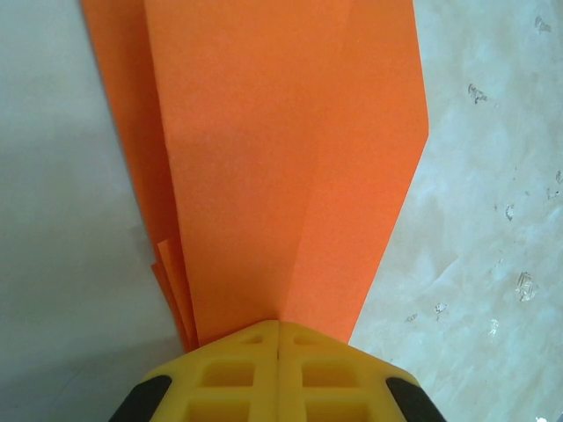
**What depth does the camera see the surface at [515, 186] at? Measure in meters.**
0.149 m

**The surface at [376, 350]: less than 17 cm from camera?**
yep

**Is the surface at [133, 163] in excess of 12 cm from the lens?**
nope

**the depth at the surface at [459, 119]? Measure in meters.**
0.125 m

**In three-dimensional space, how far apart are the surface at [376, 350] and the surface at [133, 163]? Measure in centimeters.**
9.7 cm

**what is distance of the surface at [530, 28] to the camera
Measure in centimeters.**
13.9 cm

